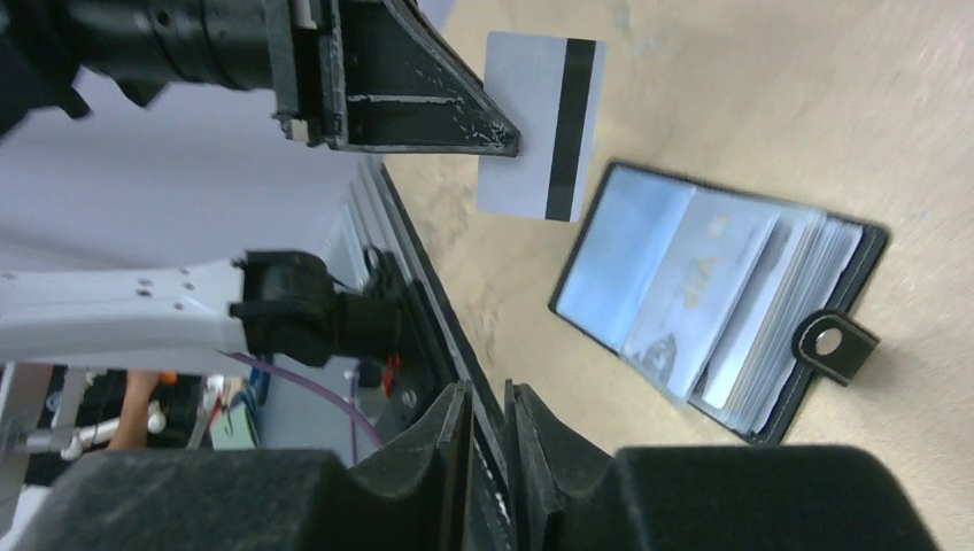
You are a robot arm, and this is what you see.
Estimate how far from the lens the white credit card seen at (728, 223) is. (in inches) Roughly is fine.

It's 9 in away.

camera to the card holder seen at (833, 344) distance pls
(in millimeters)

Roughly 166 mm.

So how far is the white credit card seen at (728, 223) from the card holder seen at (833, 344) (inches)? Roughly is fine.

approx 3 in

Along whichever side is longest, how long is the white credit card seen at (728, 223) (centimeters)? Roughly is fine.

Probably 9 cm.

